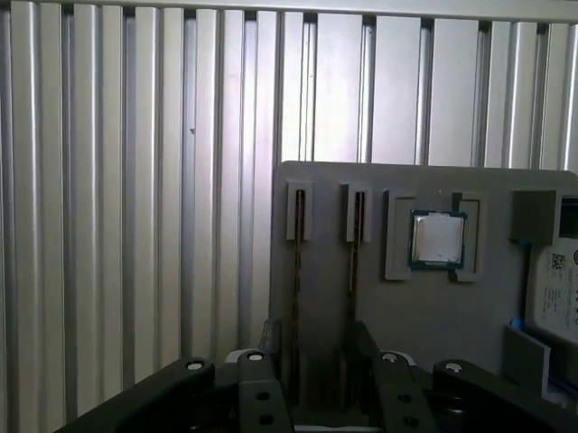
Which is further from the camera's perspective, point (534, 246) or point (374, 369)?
point (534, 246)

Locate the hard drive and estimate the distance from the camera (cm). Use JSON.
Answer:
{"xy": [556, 294], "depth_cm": 21.1}

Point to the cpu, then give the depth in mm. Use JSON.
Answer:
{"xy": [439, 239], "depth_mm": 224}

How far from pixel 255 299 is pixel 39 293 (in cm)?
14.7

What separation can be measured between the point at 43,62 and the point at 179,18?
0.093 m

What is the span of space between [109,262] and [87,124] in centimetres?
9.3

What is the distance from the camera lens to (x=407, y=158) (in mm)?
239

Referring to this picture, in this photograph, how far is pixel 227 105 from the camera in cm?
23.5

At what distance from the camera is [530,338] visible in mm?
219

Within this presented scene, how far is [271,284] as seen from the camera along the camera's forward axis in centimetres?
23.8

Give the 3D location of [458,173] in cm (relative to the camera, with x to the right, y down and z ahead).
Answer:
(11.0, -3.1, 23.3)

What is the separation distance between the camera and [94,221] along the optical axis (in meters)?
0.237

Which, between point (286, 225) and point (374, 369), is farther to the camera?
point (286, 225)

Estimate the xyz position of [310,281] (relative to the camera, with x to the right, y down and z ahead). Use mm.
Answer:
(14, 40, 236)

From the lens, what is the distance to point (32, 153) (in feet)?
0.765

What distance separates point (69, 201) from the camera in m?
0.239

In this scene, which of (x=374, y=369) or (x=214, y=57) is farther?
(x=214, y=57)

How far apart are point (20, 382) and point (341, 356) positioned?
0.728ft

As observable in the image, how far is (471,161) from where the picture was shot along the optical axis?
24.2 centimetres
